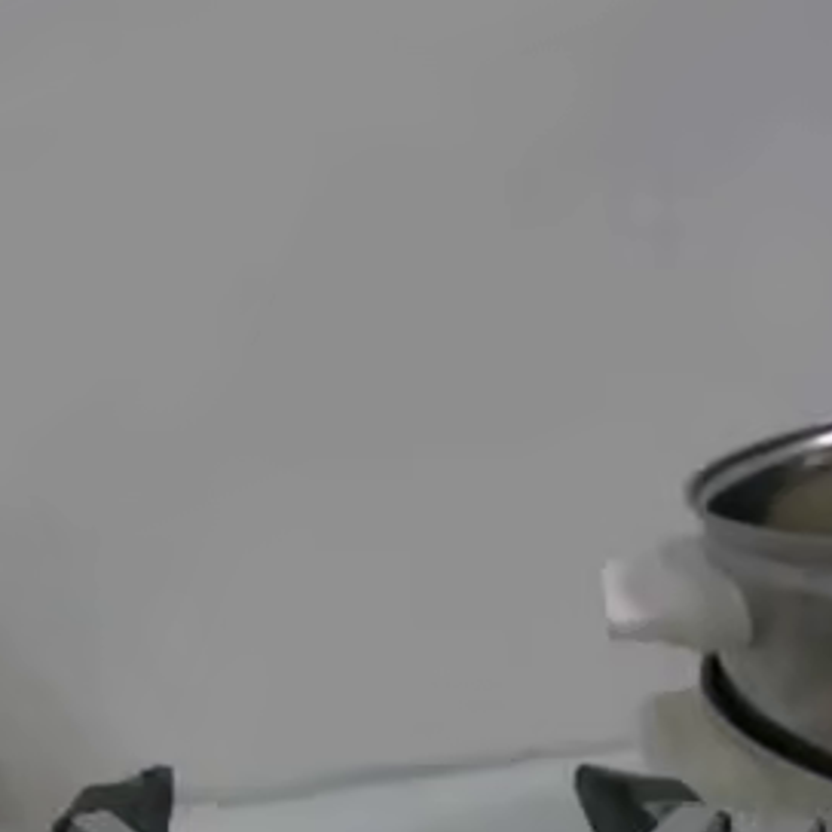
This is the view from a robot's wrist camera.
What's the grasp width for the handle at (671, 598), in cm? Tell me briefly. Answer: From the image, the width of the handle at (671, 598) is estimated at 4.0 cm.
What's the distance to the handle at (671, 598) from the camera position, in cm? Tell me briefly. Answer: The handle at (671, 598) is at a depth of 33.2 cm.
